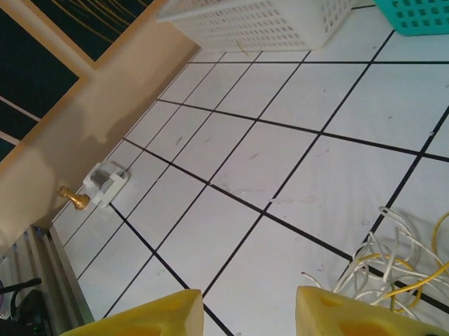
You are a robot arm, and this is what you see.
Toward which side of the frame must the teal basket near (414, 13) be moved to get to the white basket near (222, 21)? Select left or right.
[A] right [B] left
B
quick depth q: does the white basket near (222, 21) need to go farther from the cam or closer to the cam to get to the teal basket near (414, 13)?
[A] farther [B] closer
B
